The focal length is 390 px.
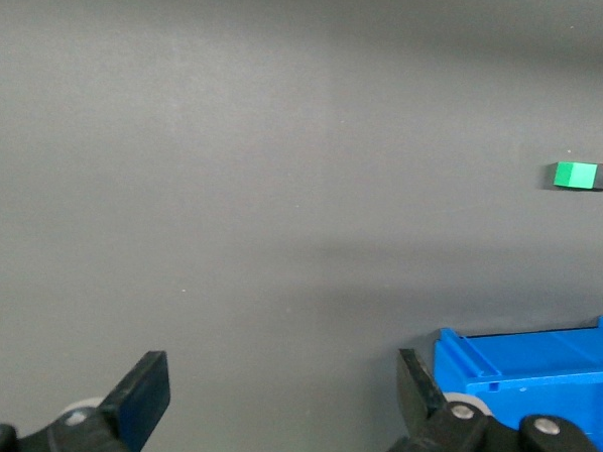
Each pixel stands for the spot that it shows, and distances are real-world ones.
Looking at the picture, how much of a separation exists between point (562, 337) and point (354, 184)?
16.36 inches

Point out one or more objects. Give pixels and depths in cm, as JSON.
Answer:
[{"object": "green cube", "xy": [577, 175], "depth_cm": 56.3}]

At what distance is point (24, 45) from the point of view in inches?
20.20

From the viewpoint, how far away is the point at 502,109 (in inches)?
22.18

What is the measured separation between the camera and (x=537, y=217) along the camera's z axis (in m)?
0.597

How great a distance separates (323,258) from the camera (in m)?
0.589

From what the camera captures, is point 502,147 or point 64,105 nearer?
point 64,105

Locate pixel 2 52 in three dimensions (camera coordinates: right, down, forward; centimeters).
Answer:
(-38.9, -22.5, 51.3)

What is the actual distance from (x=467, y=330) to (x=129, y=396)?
61.0 centimetres

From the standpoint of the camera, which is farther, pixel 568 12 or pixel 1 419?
pixel 1 419

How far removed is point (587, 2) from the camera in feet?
1.779

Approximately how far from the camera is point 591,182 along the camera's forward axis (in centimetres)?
56.6

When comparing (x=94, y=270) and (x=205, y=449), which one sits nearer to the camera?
(x=94, y=270)

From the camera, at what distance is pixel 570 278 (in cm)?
61.9

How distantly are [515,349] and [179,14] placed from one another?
67.1 centimetres

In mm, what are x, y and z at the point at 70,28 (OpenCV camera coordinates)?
(-302, -257, 512)

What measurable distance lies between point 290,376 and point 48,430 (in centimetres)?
55.3

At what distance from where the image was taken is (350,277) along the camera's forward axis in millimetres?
597
